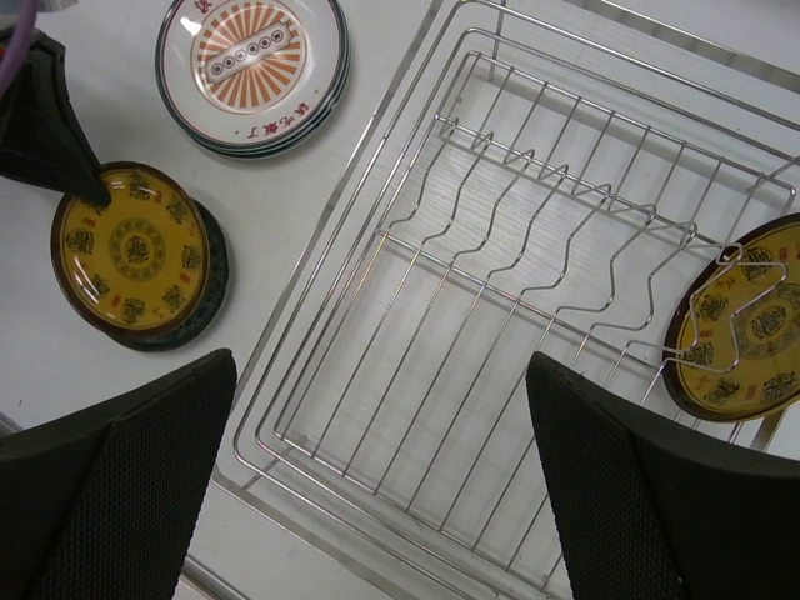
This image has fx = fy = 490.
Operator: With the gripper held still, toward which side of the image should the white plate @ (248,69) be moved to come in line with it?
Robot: right
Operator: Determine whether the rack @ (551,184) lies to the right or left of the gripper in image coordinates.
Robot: right
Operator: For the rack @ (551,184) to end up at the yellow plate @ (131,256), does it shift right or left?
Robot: left
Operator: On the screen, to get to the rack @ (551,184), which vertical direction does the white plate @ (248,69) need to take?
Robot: down
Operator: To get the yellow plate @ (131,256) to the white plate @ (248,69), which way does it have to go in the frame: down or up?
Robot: up
